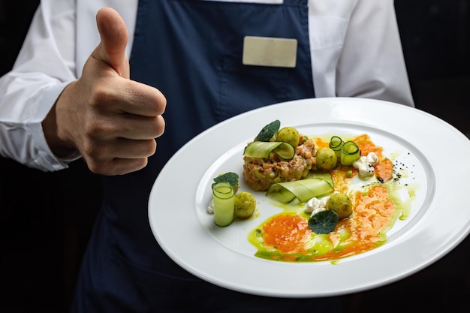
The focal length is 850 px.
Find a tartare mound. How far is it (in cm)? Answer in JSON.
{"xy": [279, 167], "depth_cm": 85.3}
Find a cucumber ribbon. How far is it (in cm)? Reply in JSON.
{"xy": [299, 190], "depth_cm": 82.1}
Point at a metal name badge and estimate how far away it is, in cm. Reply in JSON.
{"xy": [269, 52], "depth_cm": 95.0}
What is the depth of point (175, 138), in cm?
94.7
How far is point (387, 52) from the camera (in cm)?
99.5
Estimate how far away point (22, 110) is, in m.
0.913
